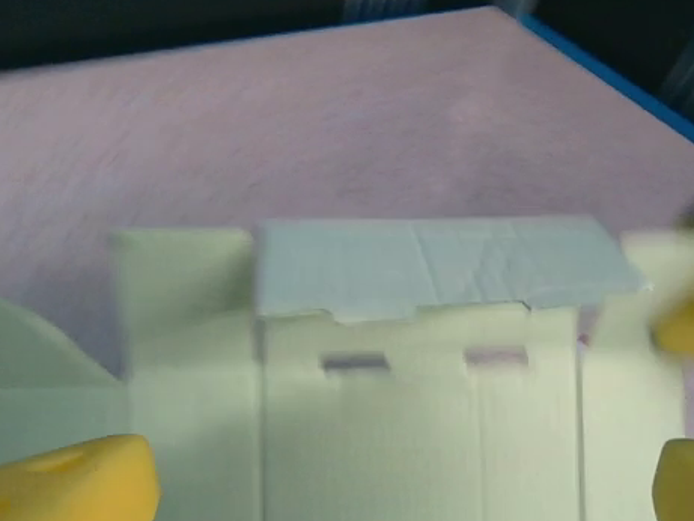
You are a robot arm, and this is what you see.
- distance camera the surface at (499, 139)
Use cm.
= 54.9
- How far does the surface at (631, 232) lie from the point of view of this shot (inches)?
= 19.3
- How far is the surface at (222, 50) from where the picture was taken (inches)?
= 21.7
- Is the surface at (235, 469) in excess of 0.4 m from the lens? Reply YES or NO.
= NO
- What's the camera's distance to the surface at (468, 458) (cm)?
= 17.5
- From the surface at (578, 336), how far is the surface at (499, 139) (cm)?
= 39.5
